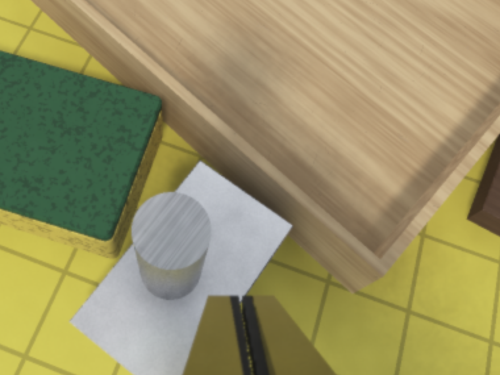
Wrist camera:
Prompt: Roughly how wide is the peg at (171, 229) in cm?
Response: About 2.3 centimetres

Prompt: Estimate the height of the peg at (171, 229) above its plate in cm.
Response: About 5.3 centimetres

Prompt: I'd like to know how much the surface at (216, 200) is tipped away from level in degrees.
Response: About 0 deg

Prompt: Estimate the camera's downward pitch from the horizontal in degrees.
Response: About 68 deg

